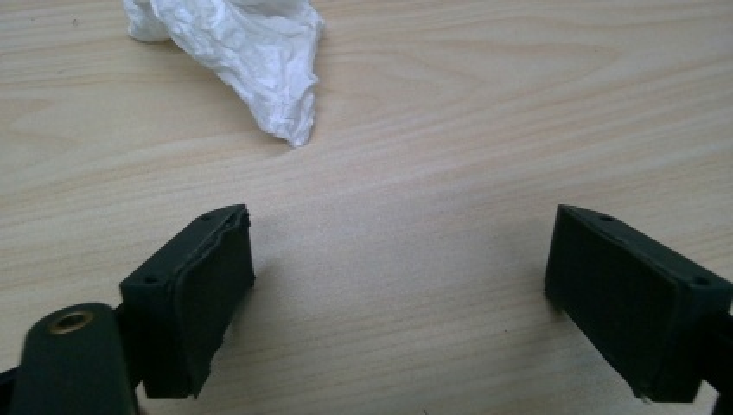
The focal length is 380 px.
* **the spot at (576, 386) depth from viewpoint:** 92 mm
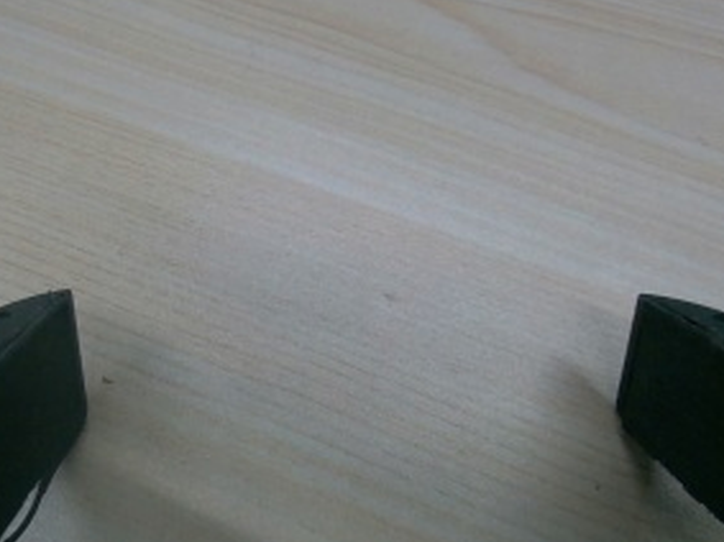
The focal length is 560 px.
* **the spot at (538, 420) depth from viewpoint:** 103 mm
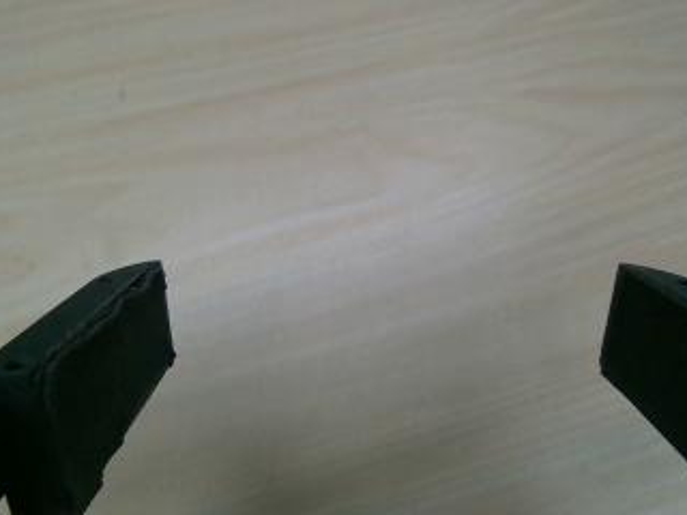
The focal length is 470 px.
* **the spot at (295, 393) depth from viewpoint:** 142 mm
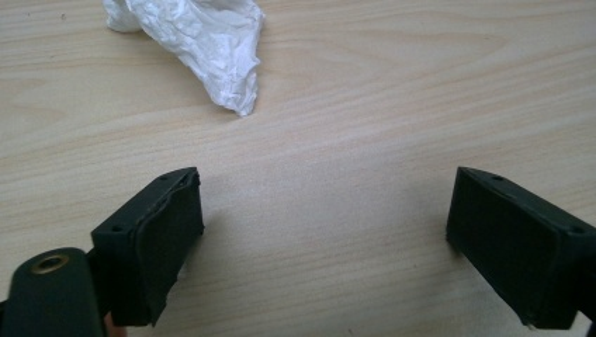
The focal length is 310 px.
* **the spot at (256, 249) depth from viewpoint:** 101 mm
